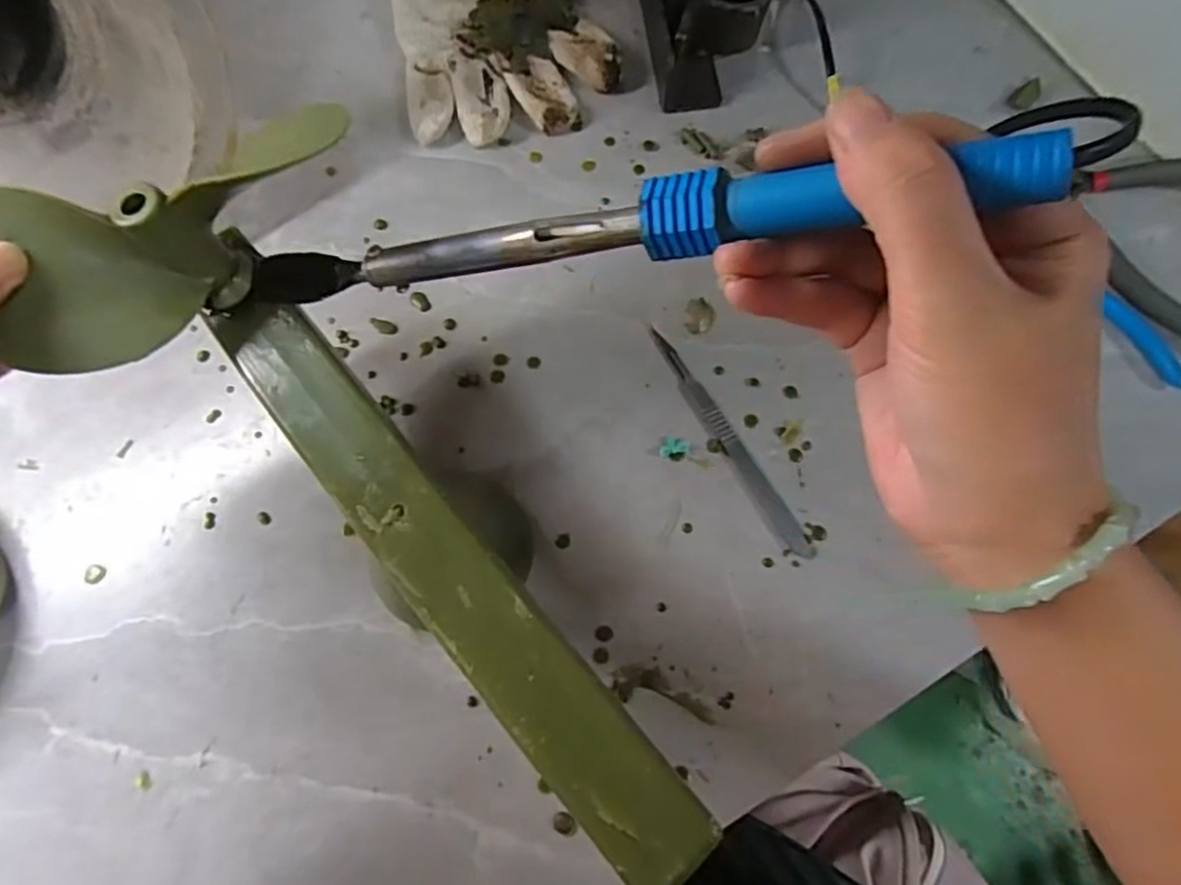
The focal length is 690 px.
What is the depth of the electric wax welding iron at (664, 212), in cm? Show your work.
Opposite edges: (251, 280), (1076, 155)
Actual size across the line of sight ≈ 28.1 cm
Size in the image = √((1076 − 251)² + (280 − 155)²) = 834 px
Distance = focal length × actual size / size in the image = 690 × 28.1 / 834 = 23.2 cm
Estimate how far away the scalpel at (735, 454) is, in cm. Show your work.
Opposite edges: (649, 330), (806, 558)
Actual size across the line of sight ≈ 14.4 cm
Size in the image = √((806 − 649)² + (558 − 330)²) = 277 px
Distance = focal length × actual size / size in the image = 690 × 14.4 / 277 = 35.9 cm
